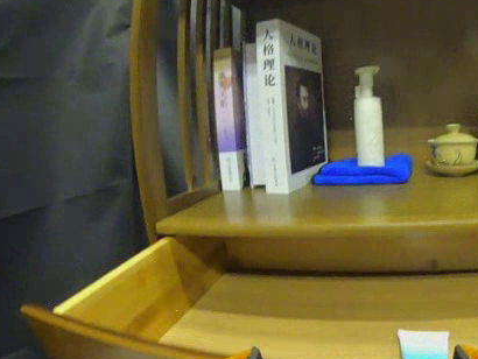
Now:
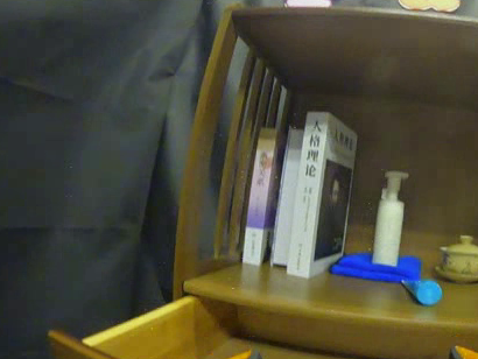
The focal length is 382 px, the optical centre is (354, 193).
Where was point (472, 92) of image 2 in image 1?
out of view
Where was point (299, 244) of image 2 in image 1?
[272, 159]
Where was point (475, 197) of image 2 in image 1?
[456, 83]
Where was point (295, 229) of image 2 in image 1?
[266, 144]
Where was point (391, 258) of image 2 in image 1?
[376, 158]
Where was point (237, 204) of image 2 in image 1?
[203, 131]
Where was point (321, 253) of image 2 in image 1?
[299, 165]
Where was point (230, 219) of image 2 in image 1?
[198, 148]
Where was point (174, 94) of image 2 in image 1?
hidden
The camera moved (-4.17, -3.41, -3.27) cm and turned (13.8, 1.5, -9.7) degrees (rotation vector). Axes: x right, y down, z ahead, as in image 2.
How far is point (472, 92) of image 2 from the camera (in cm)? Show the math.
Same point in image 1: out of view, so can't triangulate
Depth ≈ 61.6 cm
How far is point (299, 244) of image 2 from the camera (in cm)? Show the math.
Same point in image 1: (272, 159)
Lens distortion: too large to triangulate
Depth ≈ 52.4 cm
